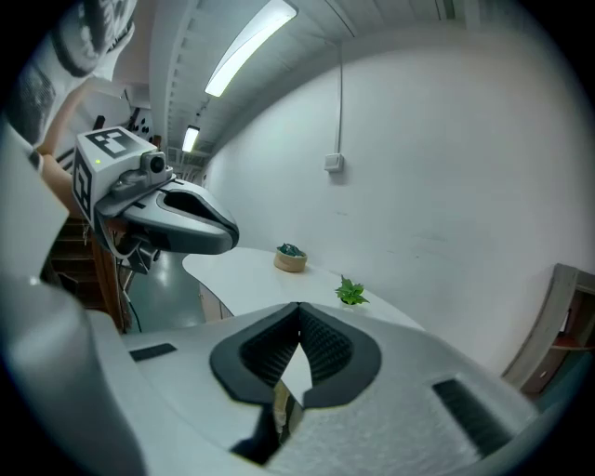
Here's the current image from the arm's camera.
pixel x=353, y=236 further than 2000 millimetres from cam nope
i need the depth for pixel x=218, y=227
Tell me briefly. Pixel x=218, y=227 appears at a camera distance of 110 millimetres.
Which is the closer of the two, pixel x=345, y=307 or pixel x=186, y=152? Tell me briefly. Looking at pixel x=345, y=307 and pixel x=186, y=152, the camera sits closer to pixel x=345, y=307.
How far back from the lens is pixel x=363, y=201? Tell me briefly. The depth of pixel x=363, y=201 is 628 millimetres.
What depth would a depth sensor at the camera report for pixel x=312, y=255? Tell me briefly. The camera is separated from pixel x=312, y=255 by 832 millimetres.
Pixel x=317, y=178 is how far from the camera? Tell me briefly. Relative to the camera, pixel x=317, y=178 sits at a depth of 805 millimetres.
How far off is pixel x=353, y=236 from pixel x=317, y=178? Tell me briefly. distance from pixel x=317, y=178 to pixel x=353, y=236 is roughly 405 millimetres
